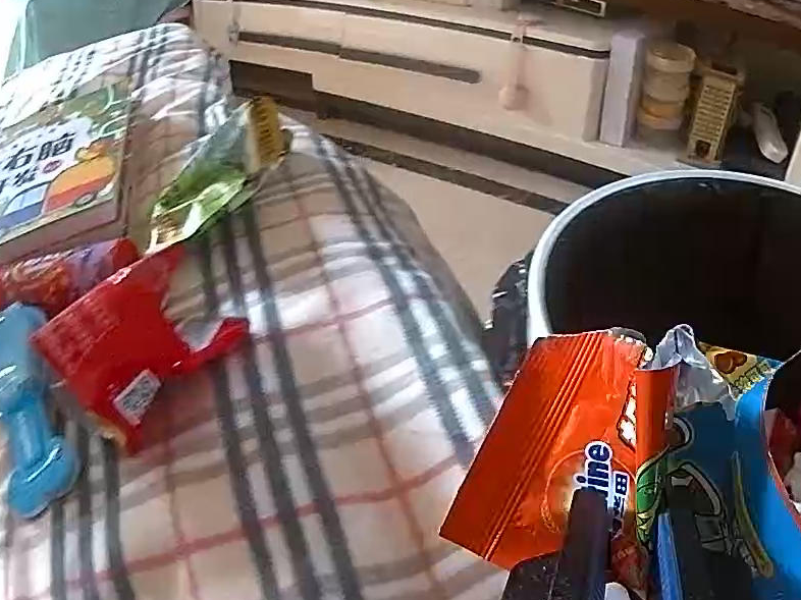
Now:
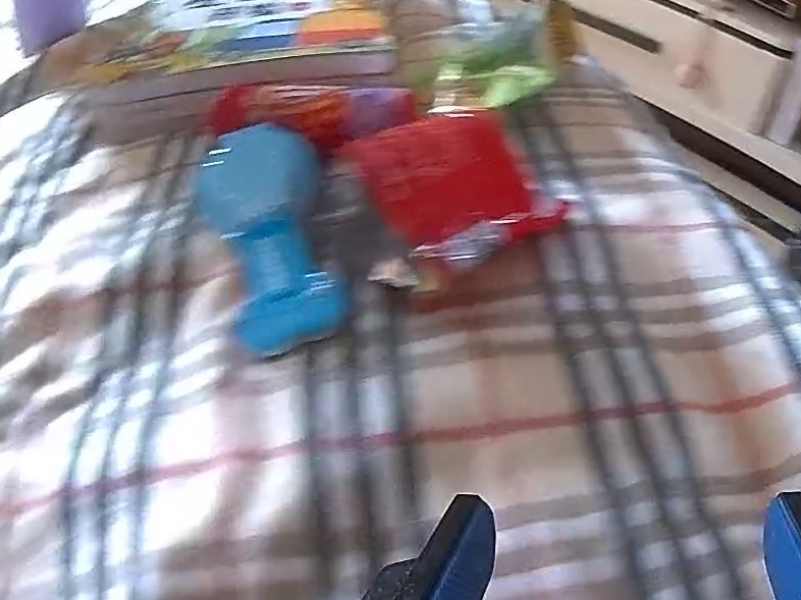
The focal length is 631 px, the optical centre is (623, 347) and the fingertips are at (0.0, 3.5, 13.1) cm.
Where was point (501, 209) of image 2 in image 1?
[162, 354]
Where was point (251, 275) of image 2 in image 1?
[15, 448]
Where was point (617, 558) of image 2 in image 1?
out of view
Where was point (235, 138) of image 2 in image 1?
out of view
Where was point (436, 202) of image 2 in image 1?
[100, 367]
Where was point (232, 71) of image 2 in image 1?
out of view
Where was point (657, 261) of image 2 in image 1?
[329, 355]
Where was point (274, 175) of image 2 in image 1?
[20, 354]
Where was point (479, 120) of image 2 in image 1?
[128, 280]
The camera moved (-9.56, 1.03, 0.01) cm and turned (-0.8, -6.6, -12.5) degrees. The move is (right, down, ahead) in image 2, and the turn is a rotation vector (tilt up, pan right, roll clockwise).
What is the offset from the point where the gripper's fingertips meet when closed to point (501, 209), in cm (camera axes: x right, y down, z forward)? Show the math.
Same point in image 1: (162, 354)
Lens distortion: too large to triangulate
Estimated depth ≈ 18.1 cm
Right of the camera ≈ -3.6 cm
Down from the camera ≈ -4.1 cm
From the fingertips = (right, down, depth) − fingertips = (-3.6, -4.1, 18.1) − (0.0, 3.5, 13.1) = (-3.6, -7.6, 5.0) cm
Would the fingertips close on that exact spot? no
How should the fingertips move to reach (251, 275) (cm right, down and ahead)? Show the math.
Same point in image 1: (15, 448)
Lens distortion: too large to triangulate
Estimated depth ≈ 17.9 cm
Right of the camera ≈ -12.1 cm
Down from the camera ≈ -2.4 cm
From the fingertips = (right, down, depth) − fingertips = (-12.1, -2.4, 17.9) − (0.0, 3.5, 13.1) = (-12.1, -5.9, 4.8) cm
Would the fingertips close on that exact spot? no
